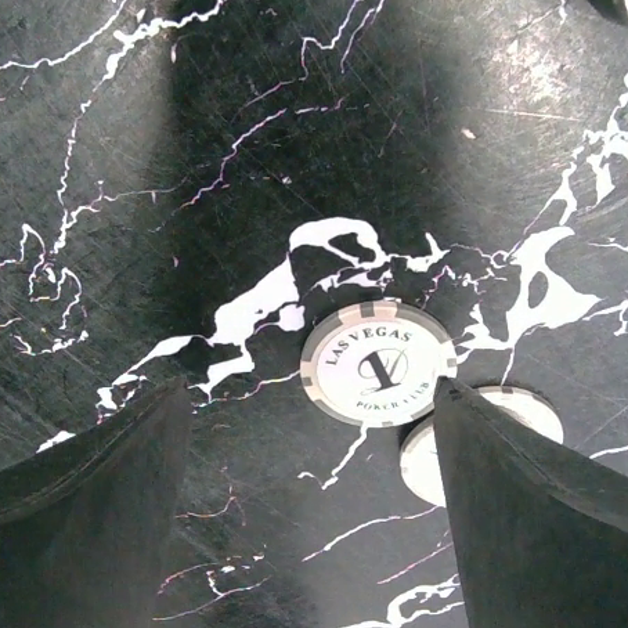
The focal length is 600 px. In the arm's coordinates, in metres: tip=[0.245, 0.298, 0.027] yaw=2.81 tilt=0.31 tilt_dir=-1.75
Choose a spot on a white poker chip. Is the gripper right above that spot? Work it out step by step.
White poker chip: at (379, 349)
Where the gripper would land: (311, 369)
Error right in the picture ≈ 0.017 m
Error up in the picture ≈ 0.008 m
Picture right, in the arm's axes = (cos(yaw), sin(yaw)) = (cos(2.81), sin(2.81)) = (-0.946, 0.326)
Picture up, in the arm's axes = (-sin(yaw), cos(yaw)) = (-0.326, -0.946)
Move = error right × picture right + error up × picture up = 0.017 × (-0.946, 0.326) + 0.008 × (-0.326, -0.946) = (-0.019, -0.002) m
Target = tip + move = (0.245, 0.298) + (-0.019, -0.002) = (0.226, 0.296) m
Distance to move = √((-0.019)² + (-0.002)²) = 0.019 m
Lined up (within 0.02 m)? 0.019 < 0.02, so yes
